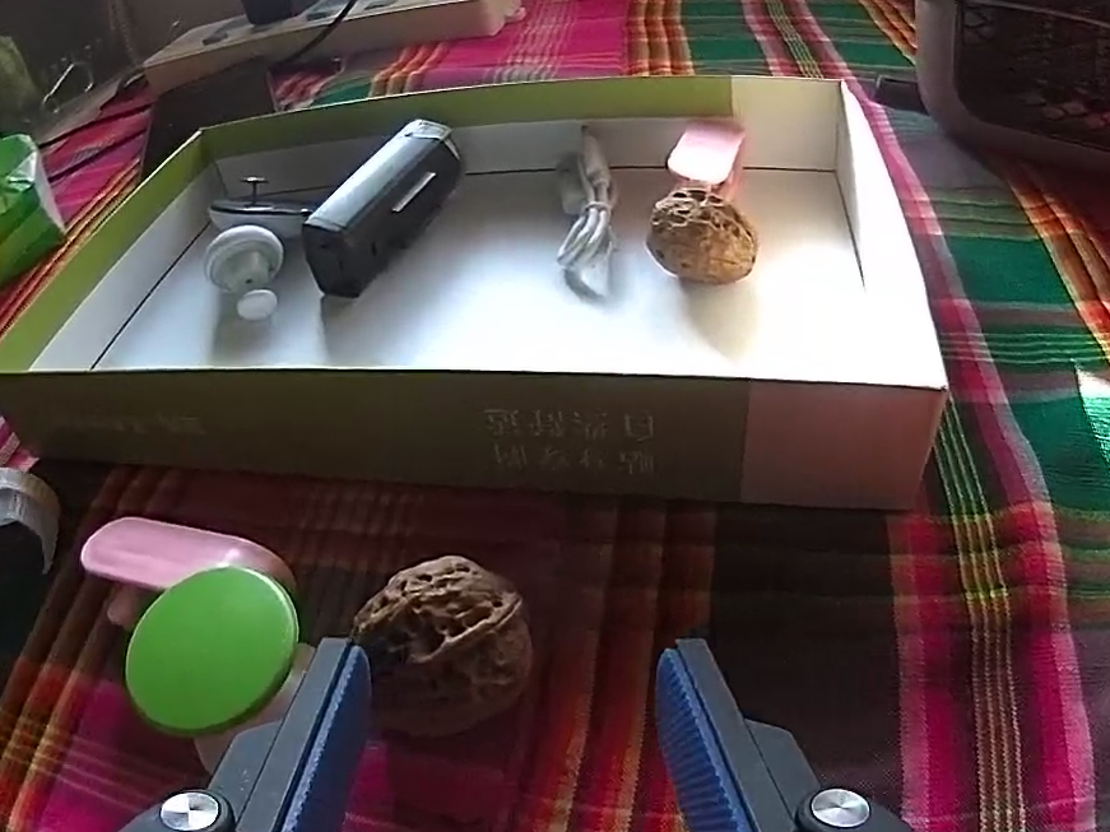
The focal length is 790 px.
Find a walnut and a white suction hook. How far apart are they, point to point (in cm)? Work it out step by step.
Walnut: at (444, 633), depth ≈ 12.5 cm
White suction hook: at (245, 254), depth ≈ 23.1 cm
Offset in the image plane ≈ 11.8 cm
Depth offset = 23.1 - 12.5 = 10.6 cm
Straight-line distance = √(offset in the image plane² + depth offset²) = √(11.8² + 10.6²) = 15.9 cm
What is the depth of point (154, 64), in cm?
45.4
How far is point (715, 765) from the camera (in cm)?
8.7
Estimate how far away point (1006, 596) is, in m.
0.131
